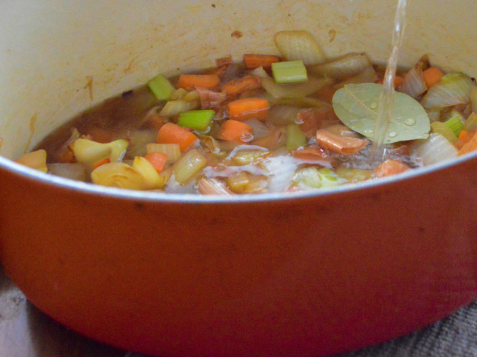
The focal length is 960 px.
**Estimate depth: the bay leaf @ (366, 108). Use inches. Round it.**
Close to 20 inches.

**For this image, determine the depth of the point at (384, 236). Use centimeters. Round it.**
It's 34 centimeters away.

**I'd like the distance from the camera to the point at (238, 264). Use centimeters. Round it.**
Around 34 centimeters.

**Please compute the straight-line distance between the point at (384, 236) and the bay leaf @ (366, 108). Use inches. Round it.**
~7 inches

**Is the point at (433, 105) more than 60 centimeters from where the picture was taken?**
No

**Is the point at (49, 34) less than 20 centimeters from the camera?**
No

